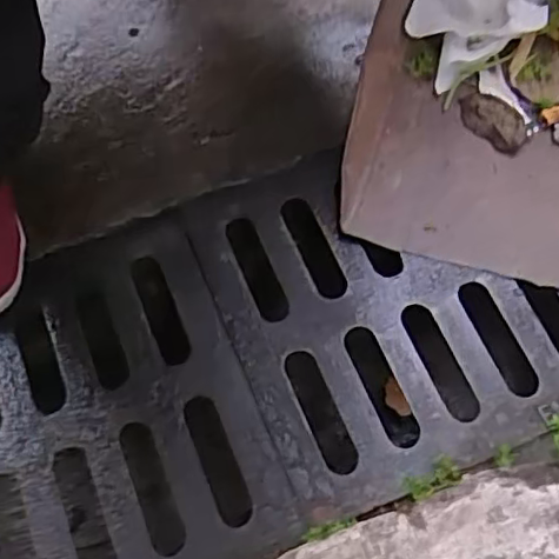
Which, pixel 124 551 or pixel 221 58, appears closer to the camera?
pixel 124 551

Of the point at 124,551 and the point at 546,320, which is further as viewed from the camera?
the point at 546,320

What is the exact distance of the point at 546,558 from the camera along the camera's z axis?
1.191 ft

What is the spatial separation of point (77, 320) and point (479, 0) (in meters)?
0.453

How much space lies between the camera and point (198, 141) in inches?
25.28

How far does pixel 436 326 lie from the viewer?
560mm

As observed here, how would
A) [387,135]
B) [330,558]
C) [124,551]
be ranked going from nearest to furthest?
[330,558] < [124,551] < [387,135]

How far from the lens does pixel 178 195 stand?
620 millimetres

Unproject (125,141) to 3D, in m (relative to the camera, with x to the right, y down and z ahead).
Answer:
(-0.138, -0.123, 0.638)

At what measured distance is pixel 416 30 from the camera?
0.660 m

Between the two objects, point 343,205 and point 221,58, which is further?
point 221,58

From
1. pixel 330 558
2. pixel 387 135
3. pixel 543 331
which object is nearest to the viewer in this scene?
pixel 330 558

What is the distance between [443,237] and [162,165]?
253mm

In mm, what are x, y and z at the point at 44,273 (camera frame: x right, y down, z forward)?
(-197, -5, 592)

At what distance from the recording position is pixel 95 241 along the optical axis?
604mm

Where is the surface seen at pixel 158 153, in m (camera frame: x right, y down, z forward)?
(-0.109, -0.113, 0.637)

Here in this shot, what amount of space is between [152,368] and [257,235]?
0.472 ft

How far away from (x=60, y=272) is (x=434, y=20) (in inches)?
15.95

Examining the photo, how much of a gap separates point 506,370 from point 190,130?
0.345 metres

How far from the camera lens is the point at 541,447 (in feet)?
1.676

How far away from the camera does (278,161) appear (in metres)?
0.632

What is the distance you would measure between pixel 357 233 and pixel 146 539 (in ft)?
0.951

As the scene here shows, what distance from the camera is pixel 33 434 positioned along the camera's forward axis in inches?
20.96
